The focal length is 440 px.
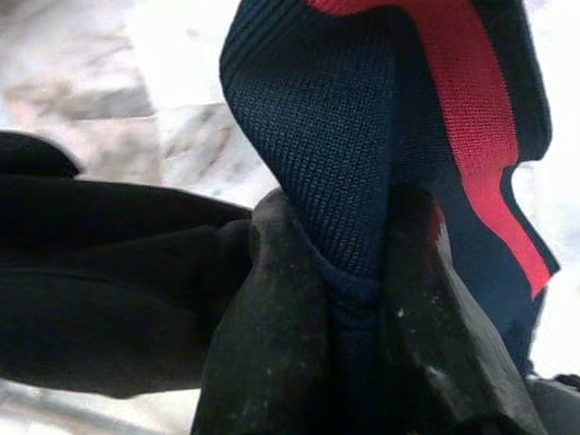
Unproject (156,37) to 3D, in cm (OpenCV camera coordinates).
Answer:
(-24.5, -32.9, 79.8)

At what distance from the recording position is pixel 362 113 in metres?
0.07

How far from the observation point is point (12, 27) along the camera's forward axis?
34.65 inches

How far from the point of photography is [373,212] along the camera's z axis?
66 millimetres

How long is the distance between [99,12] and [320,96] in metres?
0.94

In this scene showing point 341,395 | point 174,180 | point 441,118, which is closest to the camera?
point 341,395

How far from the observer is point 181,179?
0.73 m

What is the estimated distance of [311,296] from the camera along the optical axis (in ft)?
0.20

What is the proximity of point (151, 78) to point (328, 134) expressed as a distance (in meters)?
0.80

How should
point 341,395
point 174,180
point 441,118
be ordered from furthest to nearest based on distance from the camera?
1. point 174,180
2. point 441,118
3. point 341,395

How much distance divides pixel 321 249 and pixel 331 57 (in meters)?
0.03

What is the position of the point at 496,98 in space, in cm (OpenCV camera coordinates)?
(4.3, -2.5, 8.9)

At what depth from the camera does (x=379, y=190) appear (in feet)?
0.22

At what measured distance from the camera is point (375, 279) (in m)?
0.06

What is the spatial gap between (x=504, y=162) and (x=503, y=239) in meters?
0.04

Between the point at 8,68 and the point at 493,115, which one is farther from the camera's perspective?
the point at 8,68

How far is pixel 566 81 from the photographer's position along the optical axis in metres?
0.59

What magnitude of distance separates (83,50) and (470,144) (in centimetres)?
90.1

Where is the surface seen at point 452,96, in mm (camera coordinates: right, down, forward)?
(33, -25, 87)

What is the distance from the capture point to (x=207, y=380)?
5.8cm

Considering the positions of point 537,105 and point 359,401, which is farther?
point 537,105

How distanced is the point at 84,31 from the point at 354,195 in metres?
0.94
